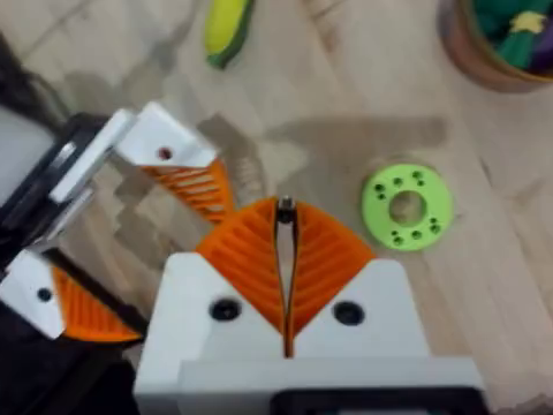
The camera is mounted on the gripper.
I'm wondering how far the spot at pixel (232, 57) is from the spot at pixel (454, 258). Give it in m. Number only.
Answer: 0.310
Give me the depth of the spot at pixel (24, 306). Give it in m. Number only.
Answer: 0.275
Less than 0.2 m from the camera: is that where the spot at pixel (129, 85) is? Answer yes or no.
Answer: No
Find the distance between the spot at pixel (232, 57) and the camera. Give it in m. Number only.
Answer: 0.421
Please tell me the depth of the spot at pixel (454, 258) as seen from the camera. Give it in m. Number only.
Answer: 0.443
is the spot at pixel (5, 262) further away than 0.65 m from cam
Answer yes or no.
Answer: No
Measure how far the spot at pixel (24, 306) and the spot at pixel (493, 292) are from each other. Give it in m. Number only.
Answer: 0.429
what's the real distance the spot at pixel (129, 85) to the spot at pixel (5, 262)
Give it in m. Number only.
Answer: 0.232
